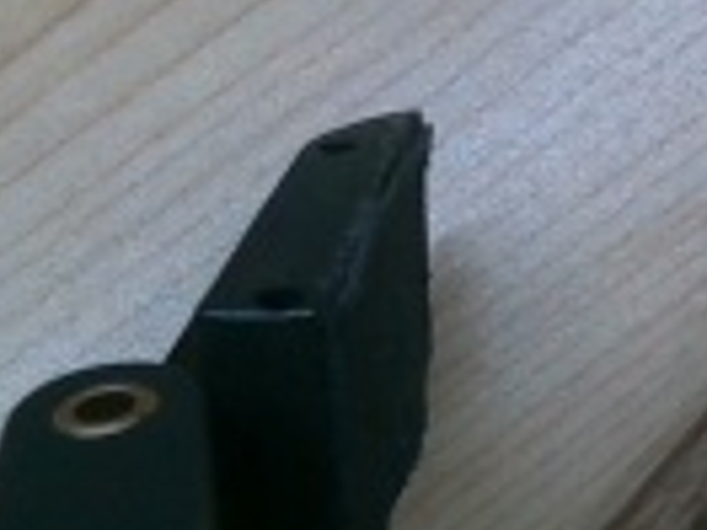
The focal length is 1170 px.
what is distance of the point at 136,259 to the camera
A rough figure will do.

12 cm.

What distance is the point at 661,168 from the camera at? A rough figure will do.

11 cm.

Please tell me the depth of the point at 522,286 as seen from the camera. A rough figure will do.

11 cm.

